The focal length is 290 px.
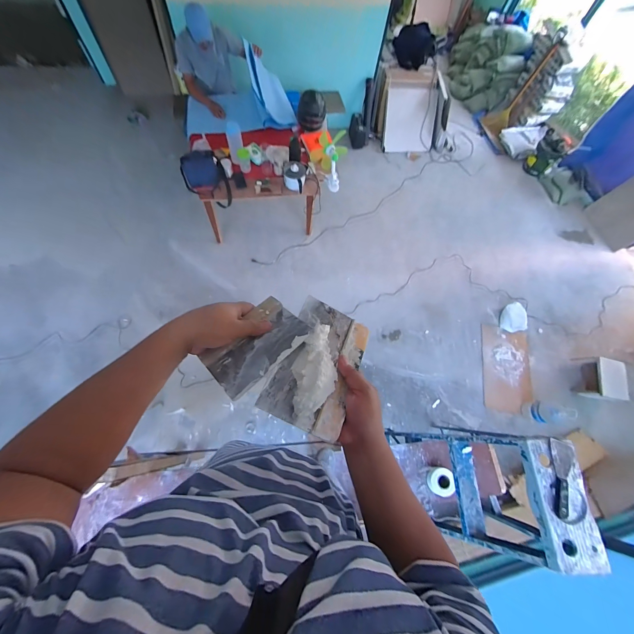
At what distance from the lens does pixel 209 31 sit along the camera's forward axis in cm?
202.4

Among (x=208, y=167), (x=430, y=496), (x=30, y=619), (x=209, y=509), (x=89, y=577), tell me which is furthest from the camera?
(x=208, y=167)

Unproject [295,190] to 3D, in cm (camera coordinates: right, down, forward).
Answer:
(-15.2, -89.3, 205.5)

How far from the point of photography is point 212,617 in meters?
0.181

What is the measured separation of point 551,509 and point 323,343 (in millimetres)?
853

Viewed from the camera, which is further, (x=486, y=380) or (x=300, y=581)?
(x=486, y=380)

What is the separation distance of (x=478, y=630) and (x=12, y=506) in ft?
1.546

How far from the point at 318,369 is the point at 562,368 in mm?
2600

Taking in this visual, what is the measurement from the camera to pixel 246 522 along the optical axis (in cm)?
27.0

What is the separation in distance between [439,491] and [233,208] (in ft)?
7.931

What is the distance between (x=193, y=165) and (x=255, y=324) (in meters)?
1.908

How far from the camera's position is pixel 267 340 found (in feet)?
1.420

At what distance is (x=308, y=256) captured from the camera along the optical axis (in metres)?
2.657

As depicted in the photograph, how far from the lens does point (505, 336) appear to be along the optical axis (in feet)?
7.954

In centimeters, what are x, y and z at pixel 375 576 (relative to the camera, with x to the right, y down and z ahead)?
(5.0, 22.2, 24.9)

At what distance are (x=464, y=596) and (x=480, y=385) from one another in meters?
2.257

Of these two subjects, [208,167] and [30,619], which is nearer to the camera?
[30,619]

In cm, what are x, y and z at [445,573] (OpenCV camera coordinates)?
(15.5, 30.9, 35.0)

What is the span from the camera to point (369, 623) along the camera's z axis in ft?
0.695

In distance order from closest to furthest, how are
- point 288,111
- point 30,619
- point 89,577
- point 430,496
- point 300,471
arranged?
1. point 30,619
2. point 89,577
3. point 300,471
4. point 430,496
5. point 288,111

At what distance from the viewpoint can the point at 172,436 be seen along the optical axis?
206.3cm

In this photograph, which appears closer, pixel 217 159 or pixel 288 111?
pixel 217 159

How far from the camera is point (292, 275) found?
2.644 m
